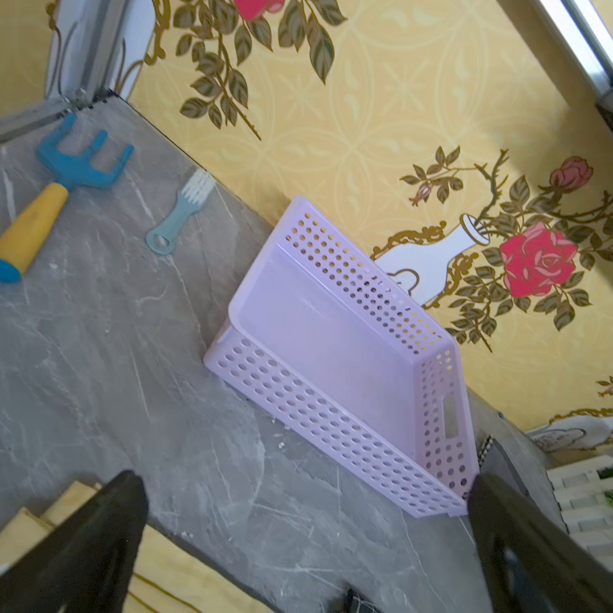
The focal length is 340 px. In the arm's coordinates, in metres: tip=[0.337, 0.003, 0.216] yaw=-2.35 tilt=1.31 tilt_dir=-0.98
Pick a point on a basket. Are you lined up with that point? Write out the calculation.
Basket: at (328, 346)
Going straight down, the gripper lands at: (101, 581)
Offset right in the picture ≈ 0.197 m
Offset up in the picture ≈ 0.255 m
Picture right, in the arm's axes = (cos(yaw), sin(yaw)) = (cos(-2.35), sin(-2.35)) = (-0.703, -0.711)
Picture up, in the arm's axes = (-sin(yaw), cos(yaw)) = (0.711, -0.703)
Move = offset right × picture right + offset up × picture up = 0.197 × (-0.703, -0.711) + 0.255 × (0.711, -0.703) = (0.043, -0.319) m
New position = tip + move = (0.337, 0.003) + (0.043, -0.319) = (0.380, -0.316) m
Distance to move = √(0.043² + (-0.319)²) = 0.322 m
Lined up (within 0.02 m)? 0.322 ≥ 0.02, so no
